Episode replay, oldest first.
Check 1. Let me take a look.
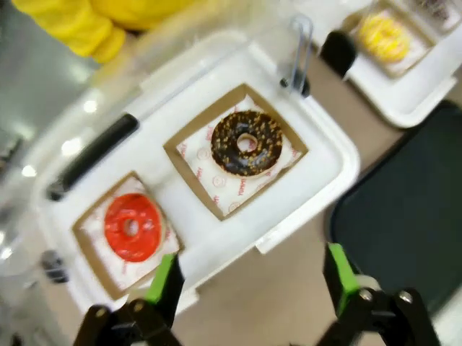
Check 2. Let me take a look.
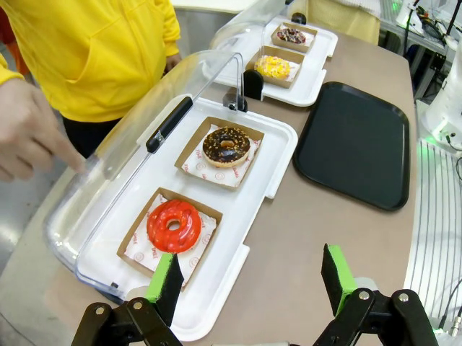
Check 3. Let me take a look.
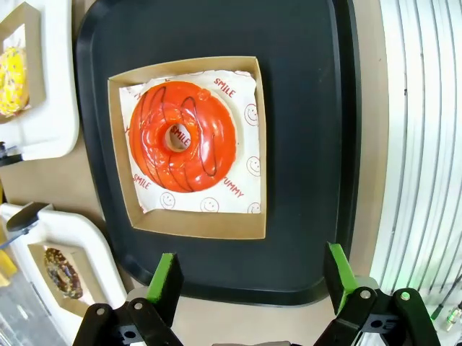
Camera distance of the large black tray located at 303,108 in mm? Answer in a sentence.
The large black tray located at 303,108 has a depth from the camera of 208 mm.

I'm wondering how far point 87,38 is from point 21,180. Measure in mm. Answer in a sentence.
The Euclidean distance from point 21,180 to point 87,38 measures 265 mm.

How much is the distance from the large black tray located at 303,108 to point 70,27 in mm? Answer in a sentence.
The segment joining the large black tray located at 303,108 and point 70,27 has a length of 251 mm.

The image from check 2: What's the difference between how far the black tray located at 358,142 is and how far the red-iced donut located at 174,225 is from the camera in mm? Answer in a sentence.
Relative to the camera, the black tray located at 358,142 is deeper than the red-iced donut located at 174,225 by 110 mm.

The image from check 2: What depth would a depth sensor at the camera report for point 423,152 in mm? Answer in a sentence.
From the lens, point 423,152 is about 689 mm away.

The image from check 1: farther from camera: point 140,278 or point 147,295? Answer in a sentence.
In terms of distance to the camera, between point 140,278 and point 147,295 the larger belongs to point 140,278.

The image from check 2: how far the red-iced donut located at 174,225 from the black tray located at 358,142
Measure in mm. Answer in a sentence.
The vector from the red-iced donut located at 174,225 to the black tray located at 358,142 has a length of 436 mm.

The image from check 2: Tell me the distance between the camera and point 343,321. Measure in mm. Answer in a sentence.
The depth at point 343,321 is 74 mm.

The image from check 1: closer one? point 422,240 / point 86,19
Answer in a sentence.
Of point 422,240 and point 86,19, the lower depth value goes to point 422,240.

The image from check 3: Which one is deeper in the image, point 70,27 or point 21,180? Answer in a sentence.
Between point 21,180 and point 70,27, the greater distance from the camera belongs to point 21,180.

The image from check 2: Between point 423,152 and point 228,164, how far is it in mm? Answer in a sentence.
The Euclidean distance from point 228,164 to point 423,152 measures 666 mm.

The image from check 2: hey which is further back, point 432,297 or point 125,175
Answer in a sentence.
Seen from the camera, of point 432,297 and point 125,175 the further one is point 432,297.

